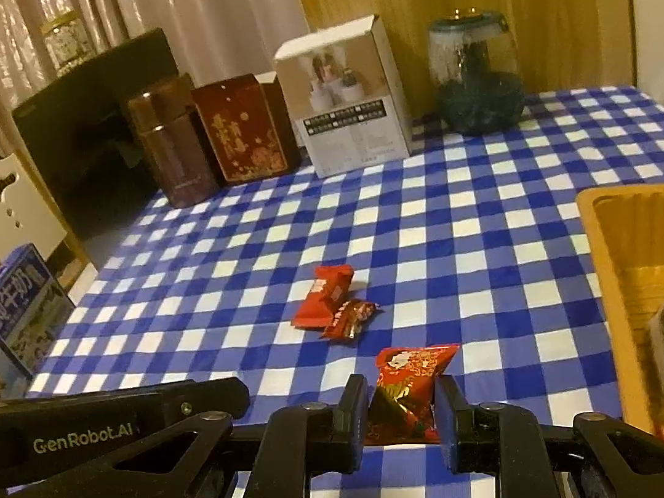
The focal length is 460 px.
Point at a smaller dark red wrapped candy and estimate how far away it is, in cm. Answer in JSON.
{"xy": [350, 321], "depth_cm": 37.0}
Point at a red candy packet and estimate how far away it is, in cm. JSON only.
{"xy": [324, 304], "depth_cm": 38.5}
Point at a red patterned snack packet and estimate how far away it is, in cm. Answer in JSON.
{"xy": [410, 392], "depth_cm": 13.9}
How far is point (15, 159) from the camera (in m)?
1.11
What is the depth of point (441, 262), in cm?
42.0
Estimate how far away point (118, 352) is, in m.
0.42
